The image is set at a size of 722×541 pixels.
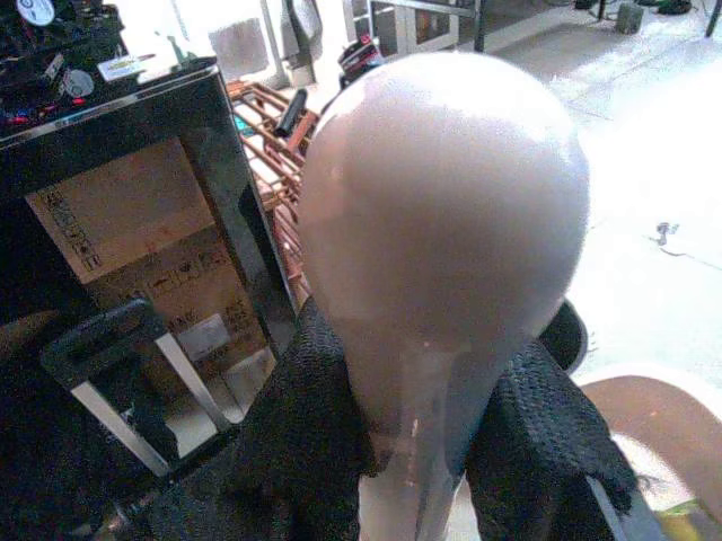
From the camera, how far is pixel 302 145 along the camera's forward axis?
891mm

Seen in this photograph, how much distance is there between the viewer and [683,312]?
1.024 metres

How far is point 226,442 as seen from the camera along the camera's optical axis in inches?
34.24

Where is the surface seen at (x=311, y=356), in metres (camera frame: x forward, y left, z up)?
(0.067, 0.008, -0.012)

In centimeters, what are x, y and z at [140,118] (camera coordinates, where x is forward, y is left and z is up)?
(54.6, 26.7, 18.1)

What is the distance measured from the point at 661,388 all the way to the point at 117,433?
0.729 m

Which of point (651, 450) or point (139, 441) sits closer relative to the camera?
point (651, 450)

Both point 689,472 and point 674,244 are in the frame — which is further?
point 674,244

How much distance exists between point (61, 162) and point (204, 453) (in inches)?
22.43

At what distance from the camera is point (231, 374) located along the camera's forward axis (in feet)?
3.468

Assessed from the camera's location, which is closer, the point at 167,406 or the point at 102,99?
the point at 102,99

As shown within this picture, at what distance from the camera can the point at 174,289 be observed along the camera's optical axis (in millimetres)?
880

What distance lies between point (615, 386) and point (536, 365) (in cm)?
49.1

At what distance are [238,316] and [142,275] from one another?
23.7 centimetres

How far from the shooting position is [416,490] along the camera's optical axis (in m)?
0.076

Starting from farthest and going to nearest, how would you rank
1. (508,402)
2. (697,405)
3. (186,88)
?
(186,88), (697,405), (508,402)

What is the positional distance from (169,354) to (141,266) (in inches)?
8.26

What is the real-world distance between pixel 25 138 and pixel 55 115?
4.2 cm

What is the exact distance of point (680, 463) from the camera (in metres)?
0.469

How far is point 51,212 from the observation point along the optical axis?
0.633 m

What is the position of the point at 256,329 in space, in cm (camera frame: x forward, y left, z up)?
(106.6, 25.0, -13.5)

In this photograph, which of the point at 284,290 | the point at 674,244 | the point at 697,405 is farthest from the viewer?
the point at 674,244

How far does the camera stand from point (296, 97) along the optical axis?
3.163 ft
